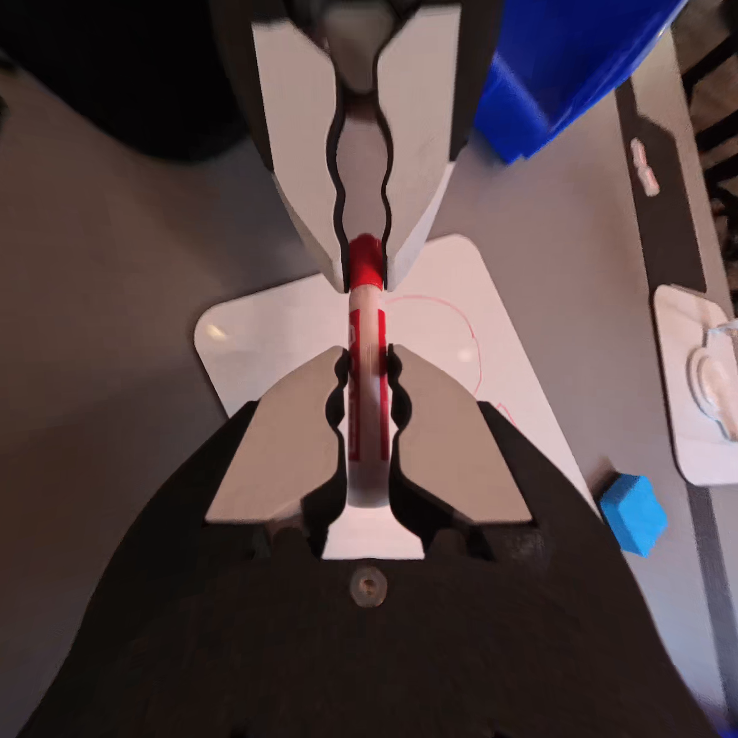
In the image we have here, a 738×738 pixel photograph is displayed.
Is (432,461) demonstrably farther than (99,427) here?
No

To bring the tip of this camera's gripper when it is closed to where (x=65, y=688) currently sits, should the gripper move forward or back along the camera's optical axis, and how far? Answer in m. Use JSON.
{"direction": "back", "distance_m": 0.102}

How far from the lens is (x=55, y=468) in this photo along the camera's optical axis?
0.14 metres

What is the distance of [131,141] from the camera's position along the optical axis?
0.582 ft

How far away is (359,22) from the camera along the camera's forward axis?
0.11 meters

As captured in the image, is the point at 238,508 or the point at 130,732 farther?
the point at 238,508

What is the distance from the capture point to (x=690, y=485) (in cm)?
33.7

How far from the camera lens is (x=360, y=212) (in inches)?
9.26

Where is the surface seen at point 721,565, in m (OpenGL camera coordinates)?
(0.380, -0.212, -0.334)

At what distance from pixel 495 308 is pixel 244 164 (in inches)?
8.66

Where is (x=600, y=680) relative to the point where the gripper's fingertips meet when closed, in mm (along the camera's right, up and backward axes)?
(31, -49, 104)

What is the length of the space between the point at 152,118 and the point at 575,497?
0.850 feet

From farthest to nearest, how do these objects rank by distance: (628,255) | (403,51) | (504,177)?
1. (628,255)
2. (504,177)
3. (403,51)

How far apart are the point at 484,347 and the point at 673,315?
0.30m

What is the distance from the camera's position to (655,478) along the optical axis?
0.32m

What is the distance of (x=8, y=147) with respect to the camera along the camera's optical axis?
0.524ft

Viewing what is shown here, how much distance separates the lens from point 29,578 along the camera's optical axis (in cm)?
13.5

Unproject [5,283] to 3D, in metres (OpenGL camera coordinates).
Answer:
(-0.175, 0.041, -0.149)

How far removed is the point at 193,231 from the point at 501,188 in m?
0.28

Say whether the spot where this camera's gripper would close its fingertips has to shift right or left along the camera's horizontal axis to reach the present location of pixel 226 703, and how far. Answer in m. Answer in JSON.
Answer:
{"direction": "left", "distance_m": 0.017}

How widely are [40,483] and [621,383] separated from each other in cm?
44.9

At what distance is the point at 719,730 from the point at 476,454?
49.7 cm

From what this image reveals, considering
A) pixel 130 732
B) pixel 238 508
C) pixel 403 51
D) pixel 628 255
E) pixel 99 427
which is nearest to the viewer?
pixel 130 732

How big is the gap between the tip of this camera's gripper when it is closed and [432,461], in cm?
7.7

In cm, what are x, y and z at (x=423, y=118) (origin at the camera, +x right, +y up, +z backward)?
(1.9, 8.9, -11.0)

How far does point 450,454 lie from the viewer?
7.7cm

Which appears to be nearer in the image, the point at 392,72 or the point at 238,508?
the point at 238,508
